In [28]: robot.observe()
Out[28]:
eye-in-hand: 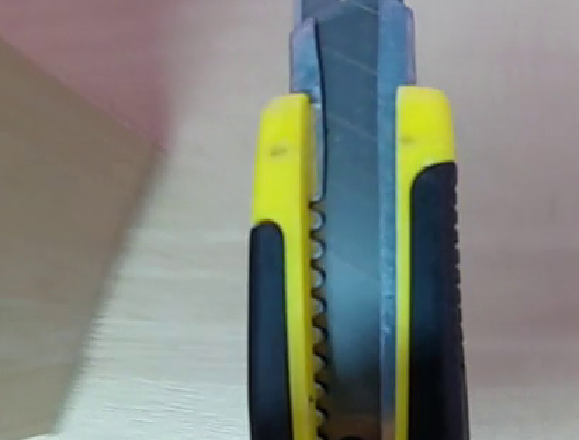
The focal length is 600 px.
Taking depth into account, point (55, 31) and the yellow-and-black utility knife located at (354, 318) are 9.8in apart.
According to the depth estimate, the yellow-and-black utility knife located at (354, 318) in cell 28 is 3.3in from the camera.
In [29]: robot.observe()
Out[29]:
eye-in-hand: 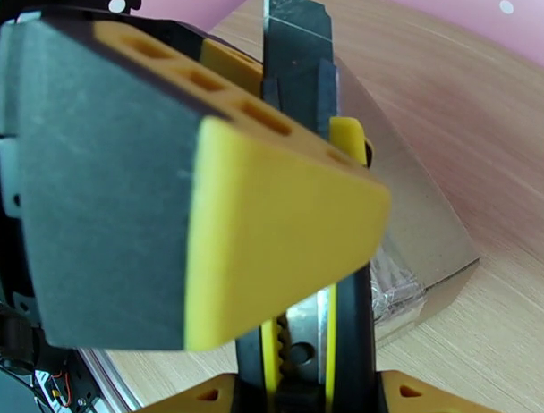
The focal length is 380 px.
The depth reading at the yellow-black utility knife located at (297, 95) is 3.6in.
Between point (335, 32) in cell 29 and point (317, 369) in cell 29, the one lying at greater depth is point (335, 32) in cell 29.
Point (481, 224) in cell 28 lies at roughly 8.2in from the camera.
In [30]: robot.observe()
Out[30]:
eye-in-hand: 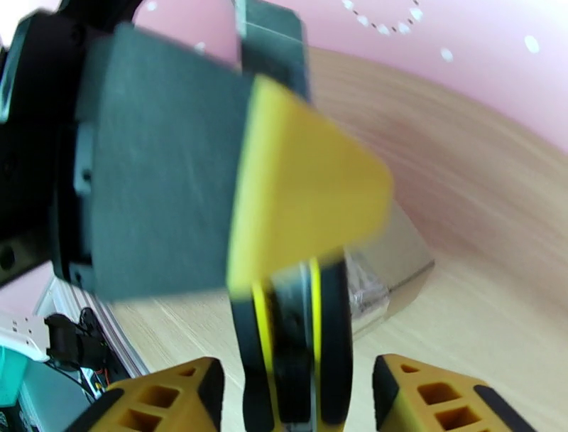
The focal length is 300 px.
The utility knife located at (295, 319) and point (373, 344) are 11.5in apart.
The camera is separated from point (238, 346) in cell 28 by 8.6in.
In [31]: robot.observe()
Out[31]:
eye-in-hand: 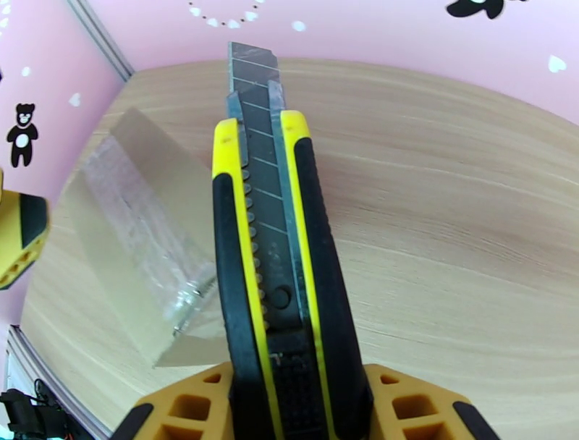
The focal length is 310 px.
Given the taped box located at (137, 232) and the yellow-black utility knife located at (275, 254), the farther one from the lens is the taped box.
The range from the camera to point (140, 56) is 23.0in.
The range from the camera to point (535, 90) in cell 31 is 13.7in.
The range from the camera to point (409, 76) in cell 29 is 18.4in.
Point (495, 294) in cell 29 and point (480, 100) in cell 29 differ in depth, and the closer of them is point (495, 294) in cell 29.
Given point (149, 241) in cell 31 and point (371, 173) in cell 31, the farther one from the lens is point (371, 173) in cell 31.
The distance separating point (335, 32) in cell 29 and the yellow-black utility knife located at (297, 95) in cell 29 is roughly 20.7in.
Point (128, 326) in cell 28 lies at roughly 9.0in from the camera.
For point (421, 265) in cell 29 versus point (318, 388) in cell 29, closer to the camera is point (318, 388) in cell 29.
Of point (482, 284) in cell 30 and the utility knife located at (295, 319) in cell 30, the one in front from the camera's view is the utility knife located at (295, 319) in cell 30.
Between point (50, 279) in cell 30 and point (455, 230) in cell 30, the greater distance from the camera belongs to point (50, 279) in cell 30.
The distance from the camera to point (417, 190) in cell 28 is 3.1in.
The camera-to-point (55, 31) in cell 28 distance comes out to 10.5in.
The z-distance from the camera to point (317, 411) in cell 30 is 3.3in.
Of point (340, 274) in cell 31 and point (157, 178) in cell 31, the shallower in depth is point (340, 274) in cell 31.
